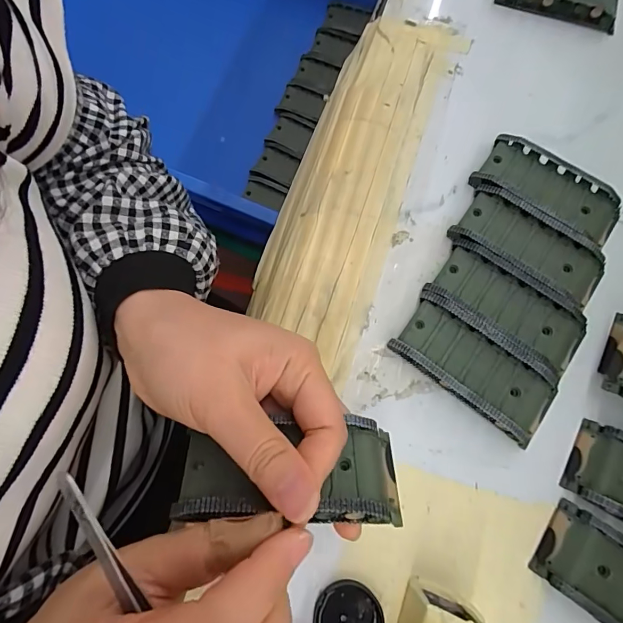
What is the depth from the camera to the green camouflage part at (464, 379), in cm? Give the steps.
Edges: (409, 320), (541, 419)
Real size across the line of sight ≈ 9.9 cm
Apparent size = sqrt((541 - 409)^2 + (419 - 320)^2) = 165 px
Focal length ≈ 420 px
Distance from the camera = focal length * real size / apparent size = 420 * 9.9 / 165 = 25.2 cm
